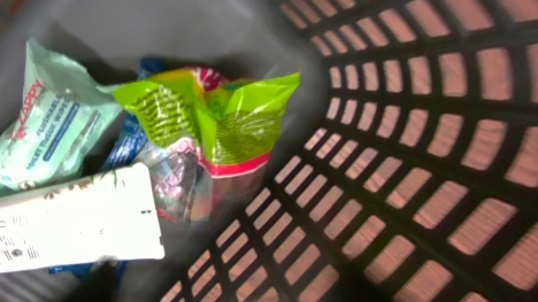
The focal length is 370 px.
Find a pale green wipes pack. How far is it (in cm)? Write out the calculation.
Pixel: (32, 157)
Edge pixels: (4, 194), (80, 65)
Size in the image = sqrt((80 - 4)^2 + (194 - 65)^2) = 150 px
True size: about 11.4 cm
Distance = focal length * true size / size in the image = 370 * 11.4 / 150 = 28.1 cm
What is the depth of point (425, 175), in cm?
18.4
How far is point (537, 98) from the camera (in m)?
0.134
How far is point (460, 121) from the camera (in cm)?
17.3
